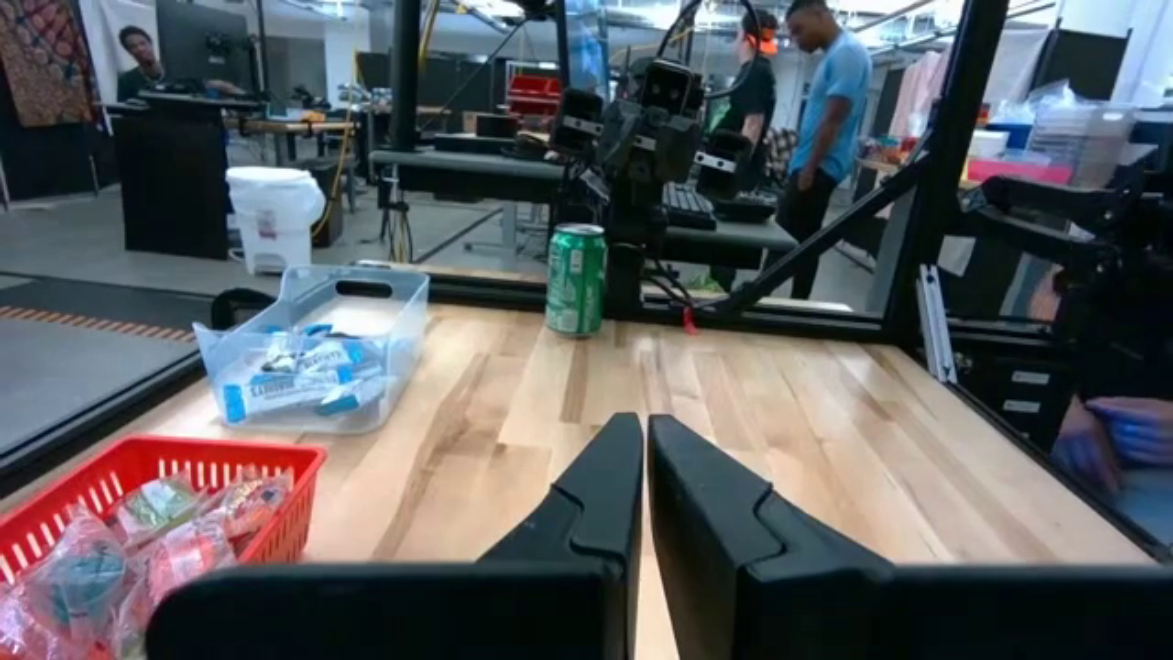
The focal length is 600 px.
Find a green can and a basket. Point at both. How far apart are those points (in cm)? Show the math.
Green can: pixel (576, 283), depth ≈ 64.1 cm
Basket: pixel (140, 459), depth ≈ 31.5 cm
Gap across the image ≈ 25.7 cm
Depth gap = 64.1 - 31.5 = 32.6 cm
Straight-line distance = √(gap across the image² + depth gap²) = √(25.7² + 32.6²) = 41.5 cm
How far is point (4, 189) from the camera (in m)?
3.433
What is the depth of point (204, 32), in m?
3.225
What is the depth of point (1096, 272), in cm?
70.4
